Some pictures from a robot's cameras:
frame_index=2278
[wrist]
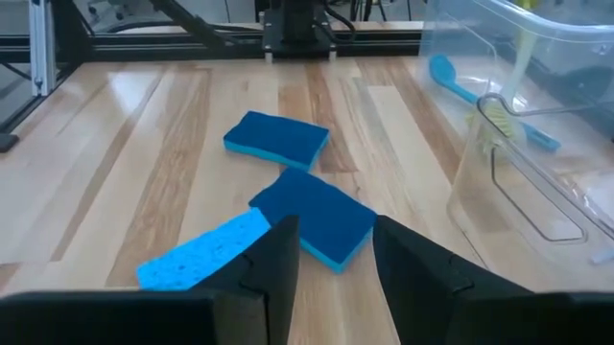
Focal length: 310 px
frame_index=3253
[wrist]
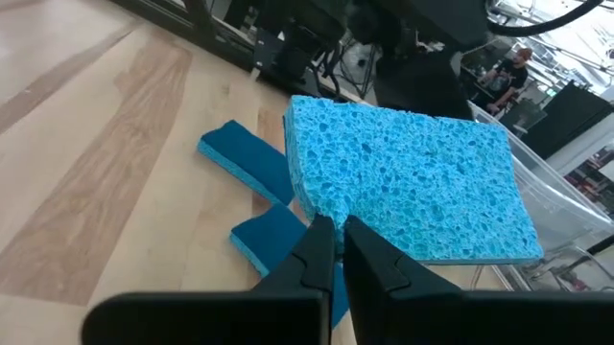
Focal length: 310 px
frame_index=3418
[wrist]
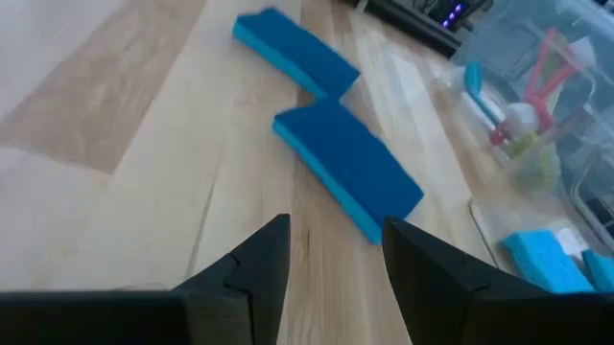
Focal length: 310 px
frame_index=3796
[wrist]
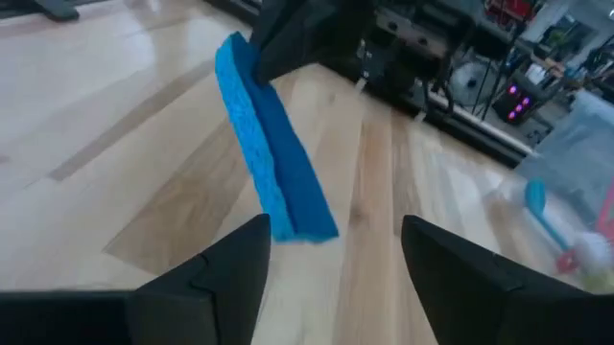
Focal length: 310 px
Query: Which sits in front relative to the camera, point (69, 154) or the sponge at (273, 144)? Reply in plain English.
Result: Measured from the camera, the closer of point (69, 154) and the sponge at (273, 144) is the sponge at (273, 144).
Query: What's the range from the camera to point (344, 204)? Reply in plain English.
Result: The camera is separated from point (344, 204) by 11.0 in.
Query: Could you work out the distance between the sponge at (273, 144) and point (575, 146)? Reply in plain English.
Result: A straight line from the sponge at (273, 144) to point (575, 146) would be 16.1 in long.
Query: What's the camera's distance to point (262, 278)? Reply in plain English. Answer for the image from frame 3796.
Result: Along the camera's viewing axis, point (262, 278) is 3.7 in out.
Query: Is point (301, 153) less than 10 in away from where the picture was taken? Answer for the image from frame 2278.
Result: No
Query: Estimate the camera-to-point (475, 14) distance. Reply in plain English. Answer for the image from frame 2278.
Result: Point (475, 14) lies at roughly 13.1 in from the camera.
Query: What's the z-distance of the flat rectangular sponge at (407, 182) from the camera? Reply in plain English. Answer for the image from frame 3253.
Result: Seen from the camera, the flat rectangular sponge at (407, 182) lies at a depth of 5.1 in.
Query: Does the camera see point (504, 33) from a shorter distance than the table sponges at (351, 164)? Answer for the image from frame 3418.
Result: No
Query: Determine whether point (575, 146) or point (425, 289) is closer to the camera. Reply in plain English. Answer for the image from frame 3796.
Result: Comparing point (575, 146) and point (425, 289), the smaller distance from the camera belongs to point (425, 289).
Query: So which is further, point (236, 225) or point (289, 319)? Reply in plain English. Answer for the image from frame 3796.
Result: Between point (236, 225) and point (289, 319), the greater distance from the camera belongs to point (236, 225).
